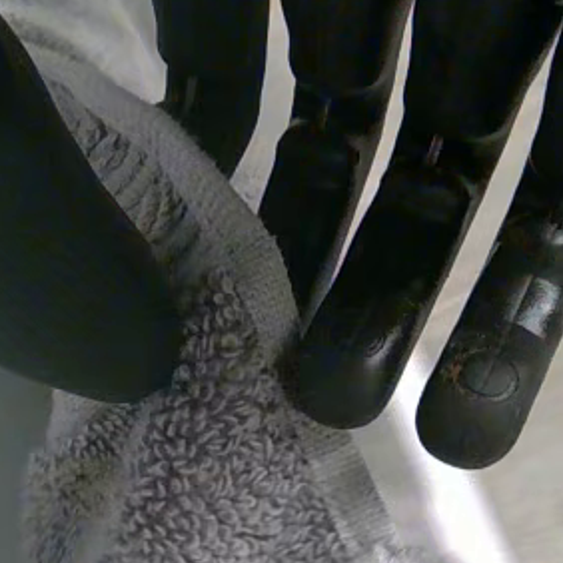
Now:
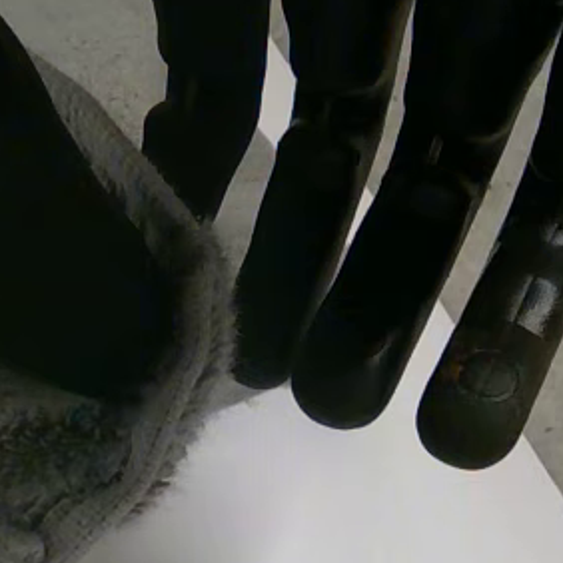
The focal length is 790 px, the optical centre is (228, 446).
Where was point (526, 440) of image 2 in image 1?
out of view
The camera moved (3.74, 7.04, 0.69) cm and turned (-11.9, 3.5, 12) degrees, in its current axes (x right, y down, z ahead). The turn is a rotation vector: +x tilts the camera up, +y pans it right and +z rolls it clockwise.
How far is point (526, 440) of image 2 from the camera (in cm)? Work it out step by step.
Match in image 1: out of view, so can't triangulate
Depth ≈ 62.7 cm
